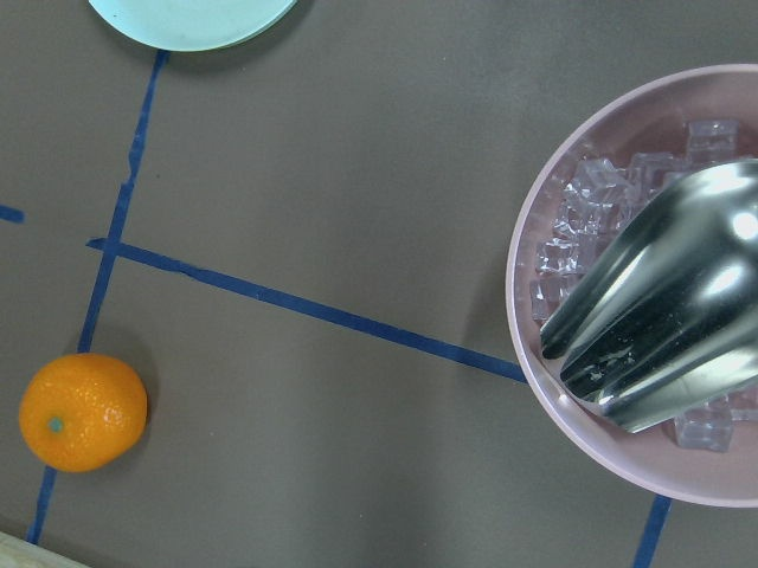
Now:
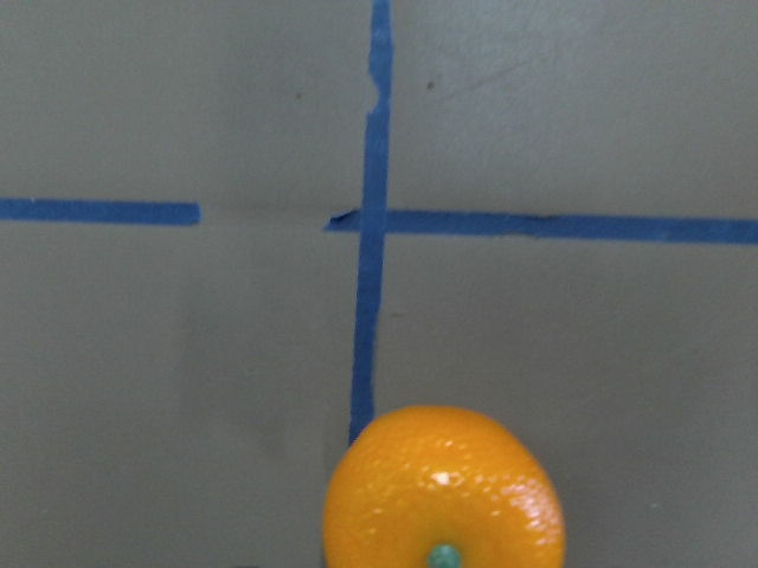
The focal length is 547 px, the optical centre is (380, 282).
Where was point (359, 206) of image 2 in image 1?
[106, 236]
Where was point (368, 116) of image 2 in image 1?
[122, 185]
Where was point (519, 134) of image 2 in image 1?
[198, 217]
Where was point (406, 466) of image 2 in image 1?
[58, 380]
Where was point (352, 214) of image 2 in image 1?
[101, 240]
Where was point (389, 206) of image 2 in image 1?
[121, 240]
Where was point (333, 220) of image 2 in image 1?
[91, 241]
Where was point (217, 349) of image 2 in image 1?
[18, 295]
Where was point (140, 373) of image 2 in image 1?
out of view
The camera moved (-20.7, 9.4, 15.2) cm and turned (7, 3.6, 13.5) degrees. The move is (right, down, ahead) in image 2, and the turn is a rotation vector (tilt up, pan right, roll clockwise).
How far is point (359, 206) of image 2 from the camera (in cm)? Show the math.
Match in image 1: (106, 236)
Lens distortion: small
Corrected for the turn = (106, 236) rotated by (-7, -3.6, -13.5) degrees = (65, 374)
Shift in x = 65 - 359 = -294 px
Pixels from centre = 65 - 380 = -315 px
Depth = (focal length × move right - pixels from centre × move ahead) / shift = (547 × (-20.7) - (-315) × 15.2) / (-294) = (-11322.9 - (-4788)) / (-294) = -6534.9 / (-294) = 22.2 cm
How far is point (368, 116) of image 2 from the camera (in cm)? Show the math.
Match in image 1: (122, 185)
Lens distortion: small
Corrected for the turn = (122, 185) rotated by (-7, -3.6, -13.5) degrees = (73, 318)
Shift in x = 73 - 368 = -295 px
Pixels from centre = 73 - 380 = -307 px
Depth = (focal length × move right - pixels from centre × move ahead) / shift = (547 × (-20.7) - (-307) × 15.2) / (-295) = (-11322.9 - (-4666.4)) / (-295) = -6656.5 / (-295) = 22.6 cm
